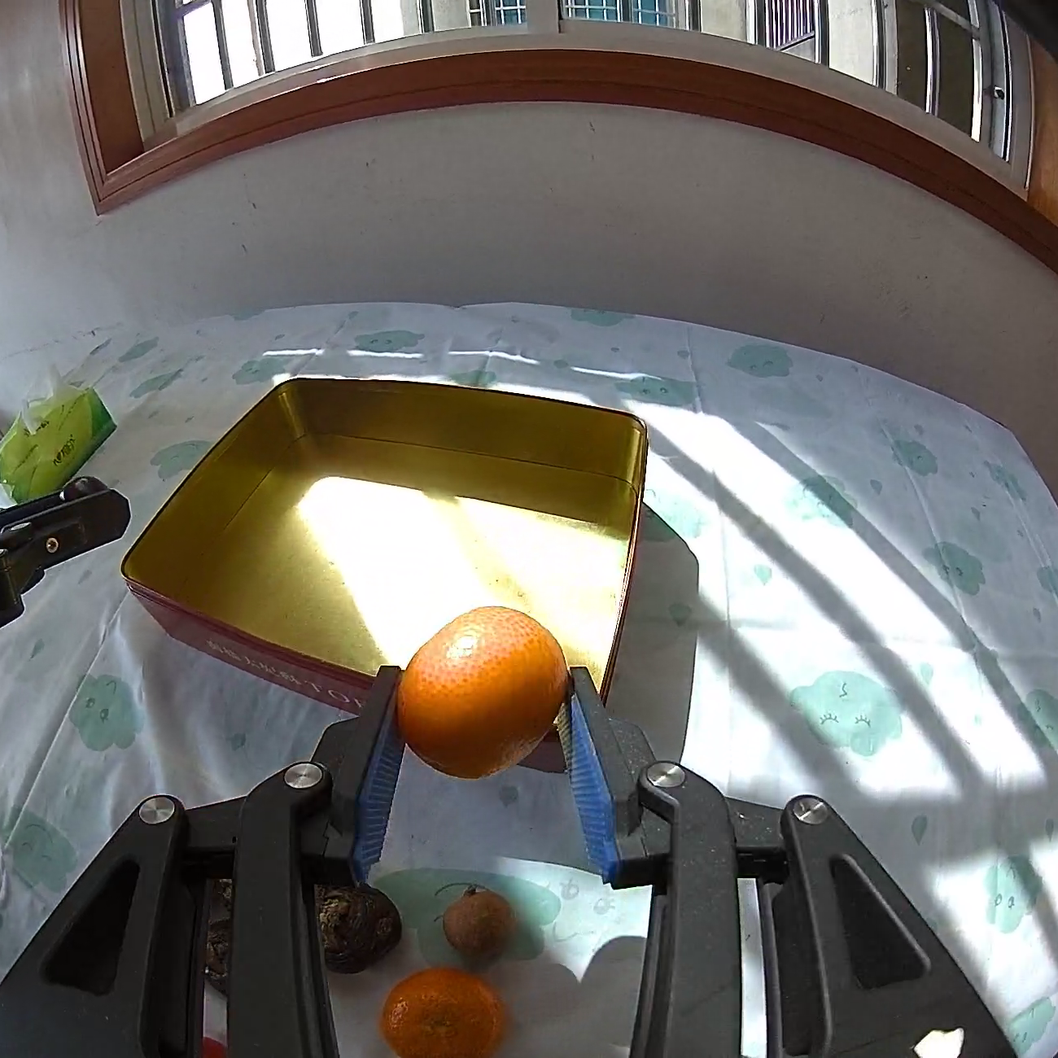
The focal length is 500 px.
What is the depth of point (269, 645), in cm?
17.9
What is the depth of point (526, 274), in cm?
54.1
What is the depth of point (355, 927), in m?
0.13
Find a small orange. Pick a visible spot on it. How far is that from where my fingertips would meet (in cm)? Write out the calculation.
Where the fingertips would meet: pixel (486, 690), depth ≈ 12.9 cm
Small orange: pixel (483, 688), depth ≈ 9.8 cm
Forward = object depth - fingertip depth = 9.8 - 12.9 = -3.1 cm
Right of the fingertips ≈ -0.1 cm
Down from the fingertips ≈ -0.9 cm
Distance = sqrt(forward^2 + right^2 + down^2) = sqrt((-3.1)^2 + (-0.1)^2 + (-0.9)^2) = 3.2 cm
